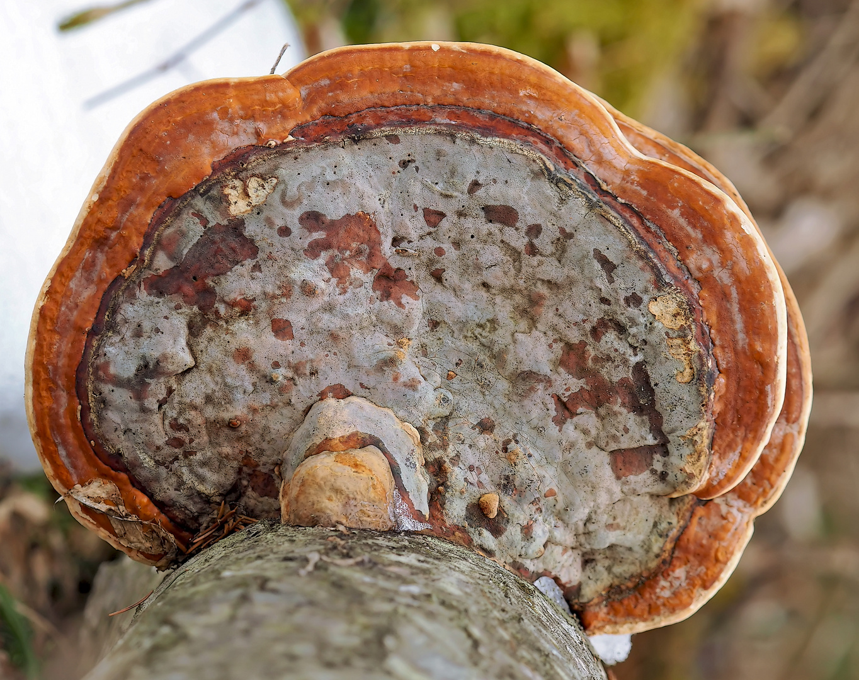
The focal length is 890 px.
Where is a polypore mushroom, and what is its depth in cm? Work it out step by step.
Location: (424, 325)
Edges: (51, 277), (809, 385)
Apparent size = √((809 - 51)² + (385 - 277)²) = 766 px
True size ≈ 17.0 cm
Distance from the camera = focal length × true size / apparent size = 890 × 17.0 / 766 = 19.8 cm
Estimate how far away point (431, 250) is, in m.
0.197
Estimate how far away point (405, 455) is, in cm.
20.3
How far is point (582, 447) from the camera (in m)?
0.209
